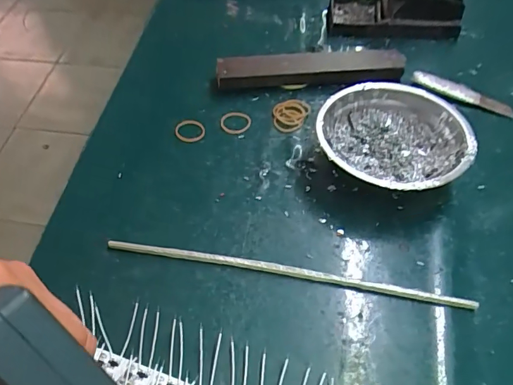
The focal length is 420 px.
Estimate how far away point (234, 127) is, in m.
0.424
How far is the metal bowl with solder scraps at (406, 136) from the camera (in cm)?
37.5
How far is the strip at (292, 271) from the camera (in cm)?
32.6
